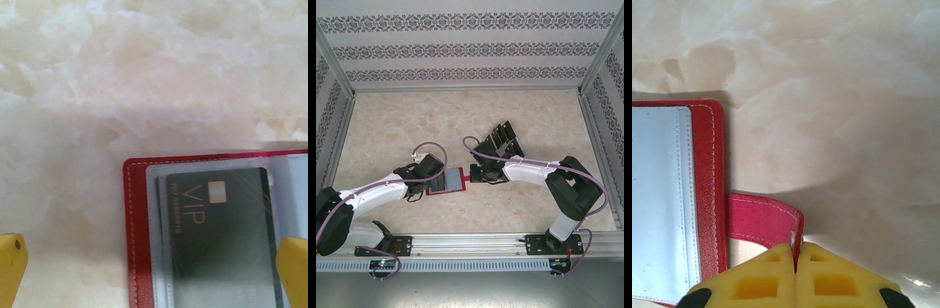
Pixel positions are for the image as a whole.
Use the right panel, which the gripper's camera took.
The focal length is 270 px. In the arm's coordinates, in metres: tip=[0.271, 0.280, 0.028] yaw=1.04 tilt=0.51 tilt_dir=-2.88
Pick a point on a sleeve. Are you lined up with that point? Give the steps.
Sleeve: pixel (638, 195)
Where the gripper would land: (813, 238)
Error right in the image ≈ -0.084 m
Error up in the image ≈ 0.013 m
Image right, in the arm's axes = (cos(yaw), sin(yaw)) = (cos(1.04), sin(1.04)) = (0.506, 0.862)
Image up, in the arm's axes = (-sin(yaw), cos(yaw)) = (-0.862, 0.506)
Move = error right × image right + error up × image up = -0.084 × (0.506, 0.862) + 0.013 × (-0.862, 0.506) = (-0.054, -0.066) m
Target = tip + move = (0.271, 0.280) + (-0.054, -0.066) = (0.217, 0.214) m
Length of the move = √((-0.054)² + (-0.066)²) = 0.085 m
Lined up (within 0.02 m)? 0.085 ≥ 0.02, so no
